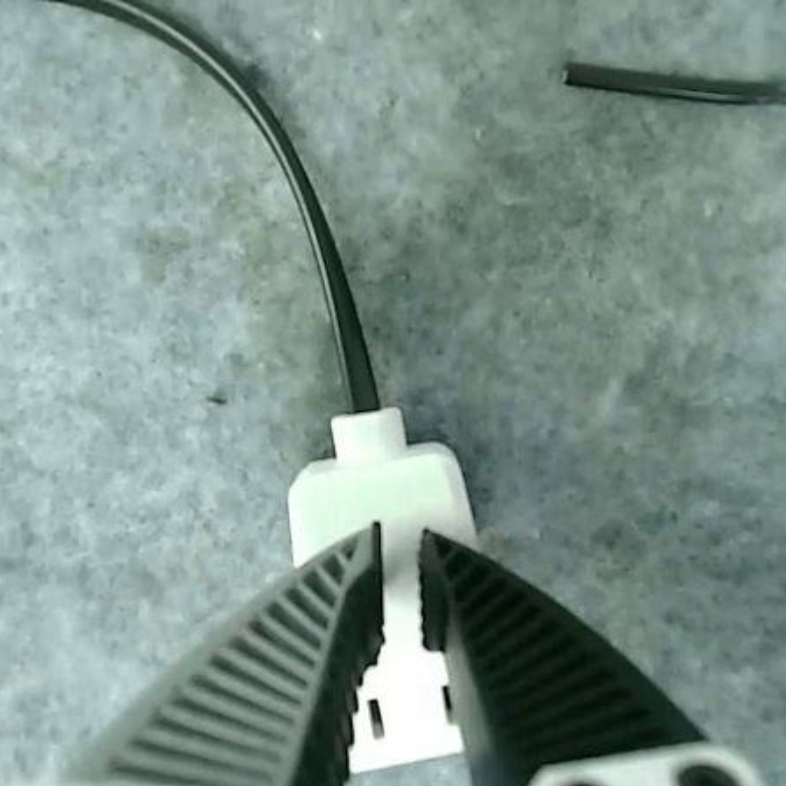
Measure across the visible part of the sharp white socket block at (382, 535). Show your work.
Physical size ~ 5.4 cm
Opposite edges: (358, 415), (427, 759)
Size in the image = sqrt((427 - 358)**2 + (759 - 415)**2) = 351 px
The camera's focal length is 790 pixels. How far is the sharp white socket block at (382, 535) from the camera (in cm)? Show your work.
Depth = focal length * physical size / size in the image = 790 * 5.4 / 351 = 12.2 cm
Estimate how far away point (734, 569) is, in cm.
12.6
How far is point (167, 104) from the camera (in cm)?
12.2
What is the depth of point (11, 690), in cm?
14.0
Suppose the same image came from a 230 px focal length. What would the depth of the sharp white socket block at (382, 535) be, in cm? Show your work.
Depth = focal length * physical size / size in the image = 230 * 5.4 / 351 = 3.5 cm
